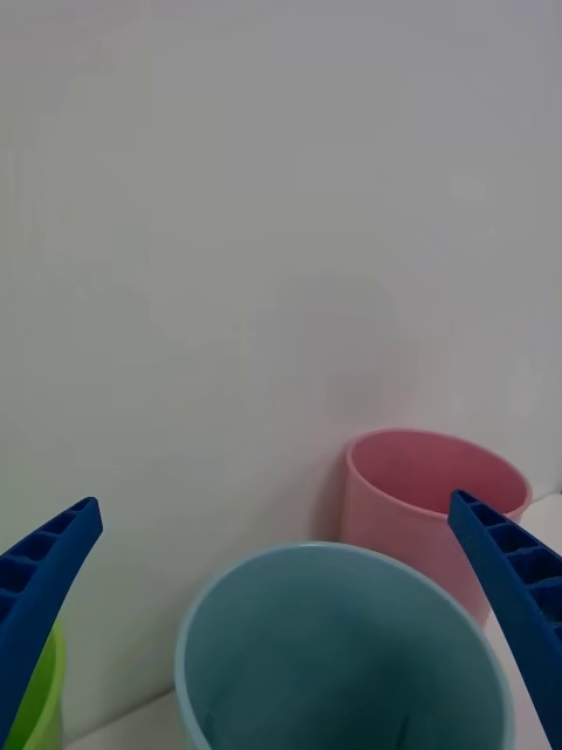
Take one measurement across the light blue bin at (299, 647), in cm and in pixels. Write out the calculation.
True size ~ 16.2 cm
Edges: (177, 646), (488, 646)
Size in the image = 488 - 177 = 311 px
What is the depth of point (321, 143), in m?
0.355
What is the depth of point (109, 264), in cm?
29.5
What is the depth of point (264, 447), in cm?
41.1
